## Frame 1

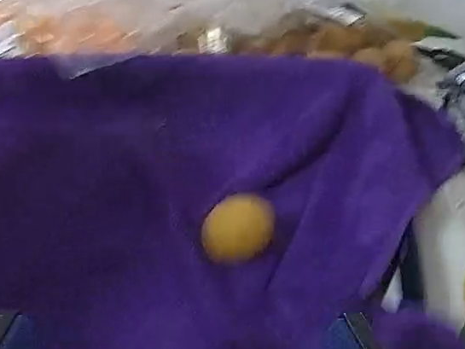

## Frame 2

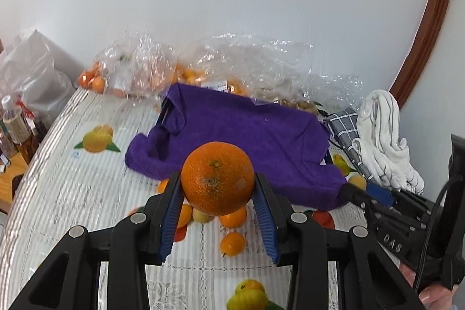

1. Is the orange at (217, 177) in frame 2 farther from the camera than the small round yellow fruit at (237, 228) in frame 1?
no
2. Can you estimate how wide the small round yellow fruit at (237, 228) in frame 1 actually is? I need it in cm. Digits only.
3.0
